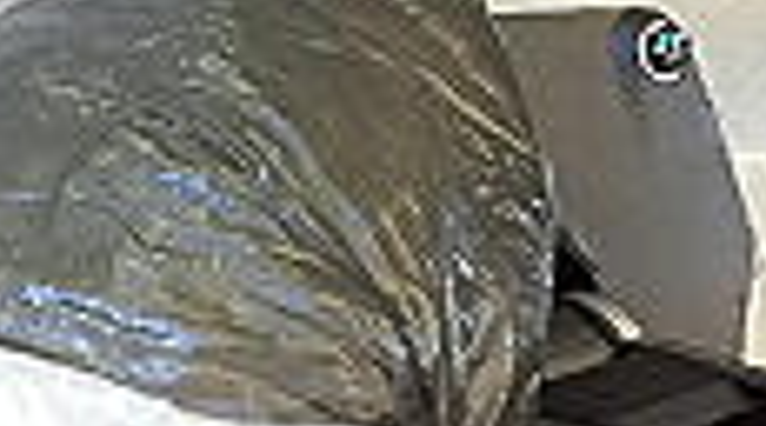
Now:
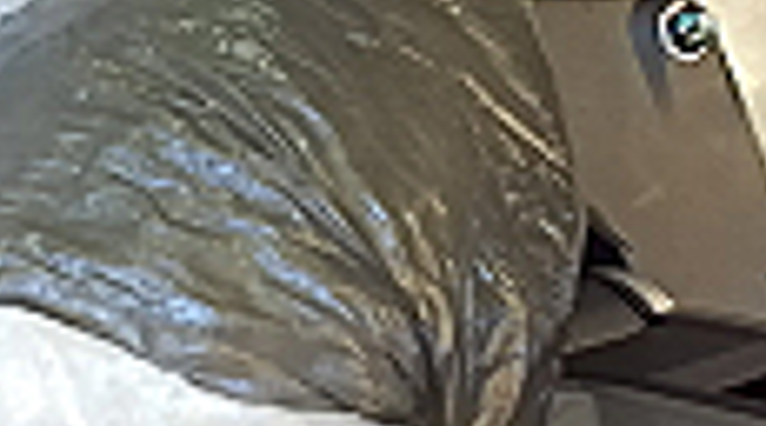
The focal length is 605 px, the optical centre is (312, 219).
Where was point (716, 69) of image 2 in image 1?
[692, 91]
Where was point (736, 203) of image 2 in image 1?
[707, 227]
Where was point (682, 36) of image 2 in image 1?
[660, 56]
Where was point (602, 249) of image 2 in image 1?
[573, 270]
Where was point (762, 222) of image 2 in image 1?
[729, 243]
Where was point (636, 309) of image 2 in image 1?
[604, 335]
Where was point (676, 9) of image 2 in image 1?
[655, 30]
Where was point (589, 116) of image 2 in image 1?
[564, 135]
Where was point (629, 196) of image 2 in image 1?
[602, 217]
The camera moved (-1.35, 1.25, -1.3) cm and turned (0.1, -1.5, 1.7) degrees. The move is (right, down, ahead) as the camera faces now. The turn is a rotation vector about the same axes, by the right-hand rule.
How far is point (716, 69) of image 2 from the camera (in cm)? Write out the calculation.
Match in image 1: (692, 91)
Lens distortion: small
With the camera's turn undone = (692, 91) rotated by (-0.1, 1.5, -1.7) degrees = (710, 78)
Parallax in y = 78 − 69 = 9 px, too small to triangulate
Depth by eye ≈ 57.0 cm
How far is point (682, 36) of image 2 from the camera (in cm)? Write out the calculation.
Match in image 1: (660, 56)
Lens distortion: small
With the camera's turn undone = (660, 56) rotated by (-0.1, 1.5, -1.7) degrees = (676, 44)
Parallax in y = 44 − 36 = 8 px, too small to triangulate
Depth by eye ≈ 55.6 cm
